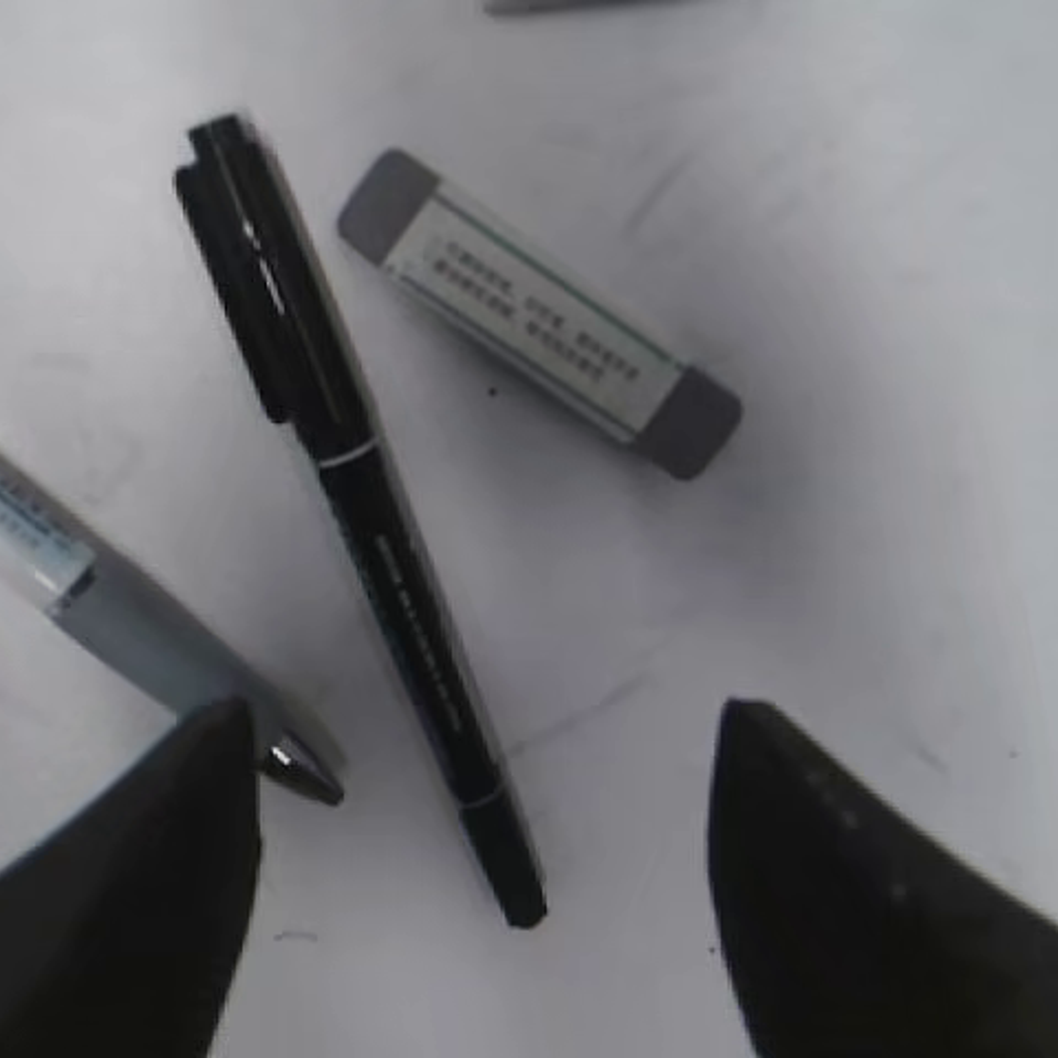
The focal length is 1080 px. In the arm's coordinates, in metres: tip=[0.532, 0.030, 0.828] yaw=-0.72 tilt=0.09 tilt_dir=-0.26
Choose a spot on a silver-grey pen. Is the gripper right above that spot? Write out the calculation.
Silver-grey pen: pixel (18, 552)
Going straight down, the gripper lands at: (446, 571)
Gap right in the picture ≈ -0.065 m
Gap up in the picture ≈ 0.007 m
Picture right, in the arm's axes = (cos(yaw), sin(yaw)) = (cos(-0.72), sin(-0.72)) = (0.752, -0.659)
Picture up, in the arm's axes = (-sin(yaw), cos(yaw)) = (0.659, 0.752)
Move = gap right * picture right + gap up * picture up = -0.065 * (0.752, -0.659) + 0.007 * (0.659, 0.752) = (-0.044, 0.048) m
Goal = tip + move = (0.532, 0.030) + (-0.044, 0.048) = (0.488, 0.078) m
Distance to move = sqrt((-0.044)^2 + 0.048^2) = 0.065 m
Lined up (within 0.02 m)? 0.065 >= 0.02, so no
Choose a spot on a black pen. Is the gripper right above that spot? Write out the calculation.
Black pen: pixel (358, 497)
Going straight down, the gripper lands at: (446, 571)
Gap right in the picture ≈ -0.014 m
Gap up in the picture ≈ 0.016 m
Picture right, in the arm's axes = (cos(yaw), sin(yaw)) = (cos(-0.72), sin(-0.72)) = (0.752, -0.659)
Picture up, in the arm's axes = (-sin(yaw), cos(yaw)) = (0.659, 0.752)
Move = gap right * picture right + gap up * picture up = -0.014 * (0.752, -0.659) + 0.016 * (0.659, 0.752) = (0.000, 0.021) m
Goal = tip + move = (0.532, 0.030) + (0.000, 0.021) = (0.532, 0.051) m
Distance to move = sqrt(0.000^2 + 0.021^2) = 0.021 m
Lined up (within 0.02 m)? 0.021 >= 0.02, so no
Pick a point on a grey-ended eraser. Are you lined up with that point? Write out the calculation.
Grey-ended eraser: pixel (536, 316)
Going straight down, the gripper lands at: (446, 571)
Gap right in the picture ≈ 0.012 m
Gap up in the picture ≈ 0.042 m
Picture right, in the arm's axes = (cos(yaw), sin(yaw)) = (cos(-0.72), sin(-0.72)) = (0.752, -0.659)
Picture up, in the arm's axes = (-sin(yaw), cos(yaw)) = (0.659, 0.752)
Move = gap right * picture right + gap up * picture up = 0.012 * (0.752, -0.659) + 0.042 * (0.659, 0.752) = (0.037, 0.024) m
Goal = tip + move = (0.532, 0.030) + (0.037, 0.024) = (0.569, 0.054) m
Distance to move = sqrt(0.037^2 + 0.024^2) = 0.044 m
Lined up (within 0.02 m)? 0.044 >= 0.02, so no
